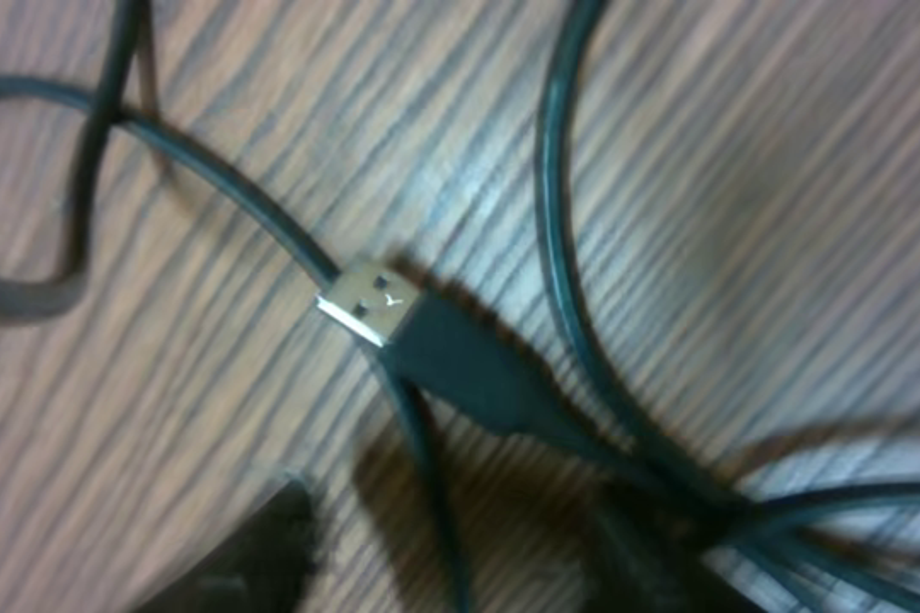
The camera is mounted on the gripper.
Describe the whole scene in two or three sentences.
A black cable with a silver-tipped USB plug lies on a striped, wood-grain surface, with loops of dark cable around it. Blurry dark shapes, likely the gripper's fingers, appear along the bottom edge. The picture is somewhat out of focus, and light reflects off the surface.
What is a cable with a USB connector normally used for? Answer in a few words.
Charging devices or transferring data
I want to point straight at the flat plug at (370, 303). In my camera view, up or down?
up
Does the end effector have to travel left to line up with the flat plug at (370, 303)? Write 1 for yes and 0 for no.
1
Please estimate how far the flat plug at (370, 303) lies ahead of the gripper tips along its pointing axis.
0.022 metres
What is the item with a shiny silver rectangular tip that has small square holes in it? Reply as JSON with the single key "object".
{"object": "USB connector"}
